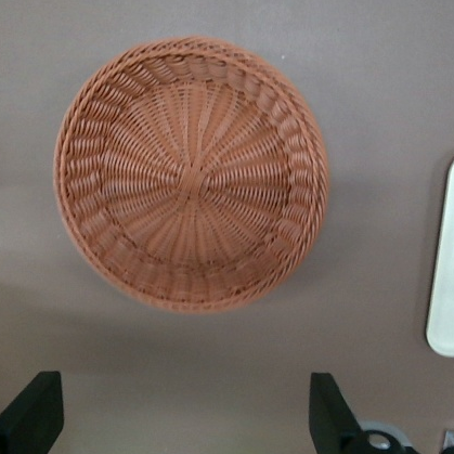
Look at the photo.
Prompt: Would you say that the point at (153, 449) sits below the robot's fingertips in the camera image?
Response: yes

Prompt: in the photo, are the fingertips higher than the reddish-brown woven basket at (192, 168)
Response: no

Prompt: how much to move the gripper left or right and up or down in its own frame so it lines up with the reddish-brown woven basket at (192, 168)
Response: left by 18 millimetres, then up by 84 millimetres

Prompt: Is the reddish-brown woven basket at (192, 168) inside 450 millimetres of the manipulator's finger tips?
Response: yes

